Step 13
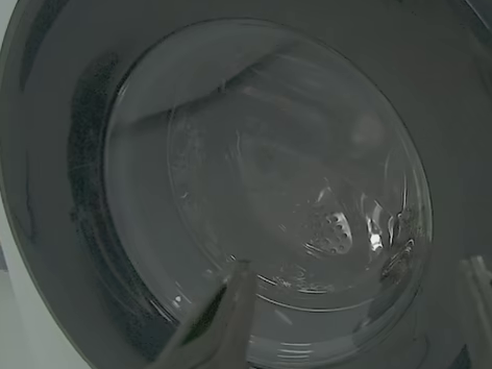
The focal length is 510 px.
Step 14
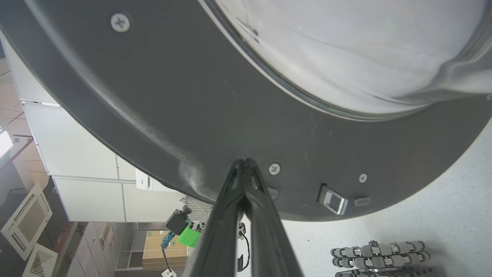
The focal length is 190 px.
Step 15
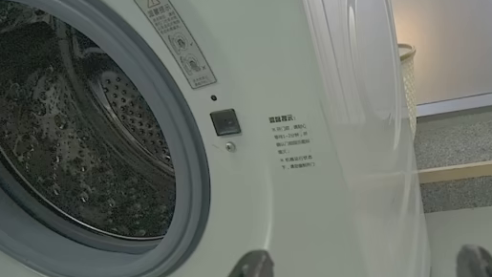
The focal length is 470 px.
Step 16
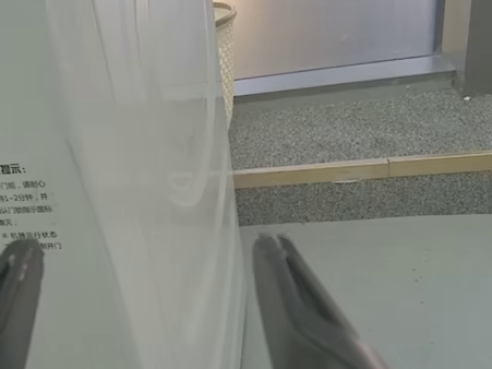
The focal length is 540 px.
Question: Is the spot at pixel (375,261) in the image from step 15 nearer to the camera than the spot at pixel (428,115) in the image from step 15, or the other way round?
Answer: the spot at pixel (375,261) in the image from step 15

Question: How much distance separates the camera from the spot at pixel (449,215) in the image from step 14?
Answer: 35.2 cm

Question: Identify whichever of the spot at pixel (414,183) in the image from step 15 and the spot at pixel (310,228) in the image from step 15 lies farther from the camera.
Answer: the spot at pixel (414,183) in the image from step 15

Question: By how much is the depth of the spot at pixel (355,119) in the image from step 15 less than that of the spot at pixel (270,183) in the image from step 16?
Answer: 55.3 cm

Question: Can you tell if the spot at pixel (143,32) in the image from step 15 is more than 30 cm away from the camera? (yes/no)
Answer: yes

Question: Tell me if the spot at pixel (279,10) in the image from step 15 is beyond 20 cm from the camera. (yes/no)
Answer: yes

